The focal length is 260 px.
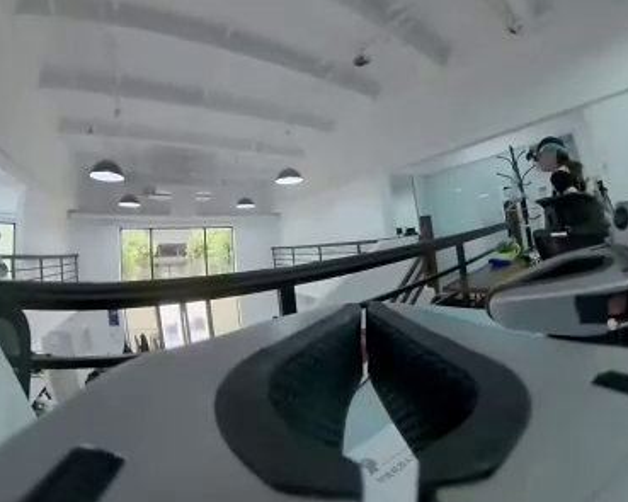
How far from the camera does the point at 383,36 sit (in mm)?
2629

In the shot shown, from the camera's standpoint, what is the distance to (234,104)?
4.142m

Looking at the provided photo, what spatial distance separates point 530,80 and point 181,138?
6235mm

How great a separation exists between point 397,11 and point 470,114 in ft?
6.165

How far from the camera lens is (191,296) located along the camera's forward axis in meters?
0.803

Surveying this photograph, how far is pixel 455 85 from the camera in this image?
3.013 m

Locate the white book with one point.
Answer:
(383,451)

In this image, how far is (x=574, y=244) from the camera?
747 millimetres

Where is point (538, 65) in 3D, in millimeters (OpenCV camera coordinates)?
(2883, -2277, 1922)

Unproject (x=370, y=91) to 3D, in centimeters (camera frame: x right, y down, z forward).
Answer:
(95.6, -289.0, 396.0)

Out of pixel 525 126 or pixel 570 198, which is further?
pixel 525 126

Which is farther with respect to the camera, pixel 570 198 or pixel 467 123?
pixel 467 123

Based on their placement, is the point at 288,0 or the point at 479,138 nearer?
the point at 288,0

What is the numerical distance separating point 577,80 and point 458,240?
2777mm

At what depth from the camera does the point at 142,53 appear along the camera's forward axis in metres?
2.654

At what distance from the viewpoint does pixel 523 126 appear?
2.425m

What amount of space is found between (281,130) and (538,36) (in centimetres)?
502.0

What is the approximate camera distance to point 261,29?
2.547m
